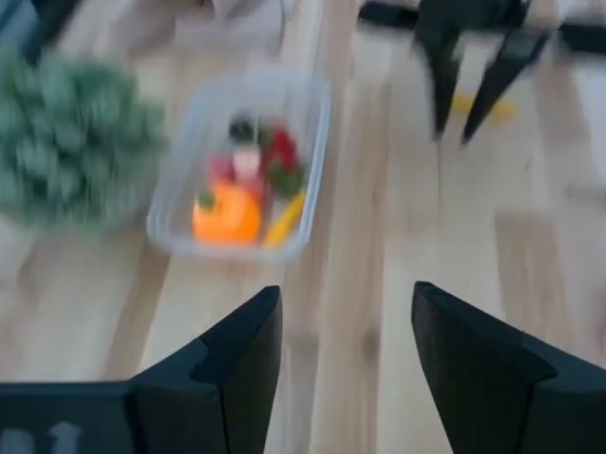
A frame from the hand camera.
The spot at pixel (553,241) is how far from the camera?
Measured from the camera, the spot at pixel (553,241) is 31.8 centimeters away.

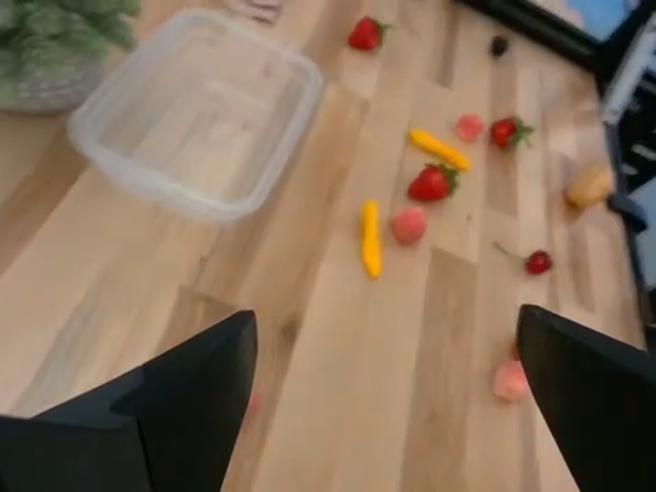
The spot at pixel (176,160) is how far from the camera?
Measured from the camera, the spot at pixel (176,160) is 33.6 centimeters away.

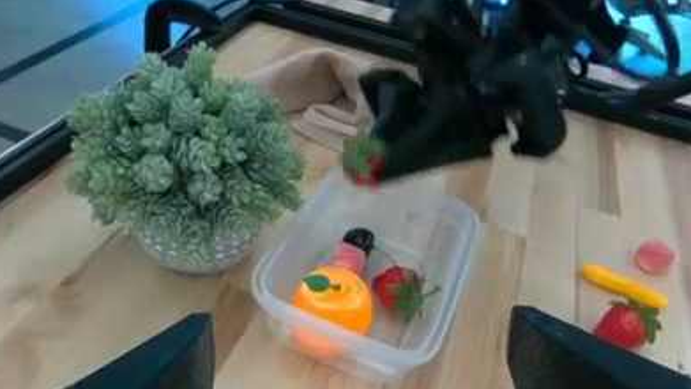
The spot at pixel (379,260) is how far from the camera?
Measured from the camera, the spot at pixel (379,260) is 45.7 centimeters away.

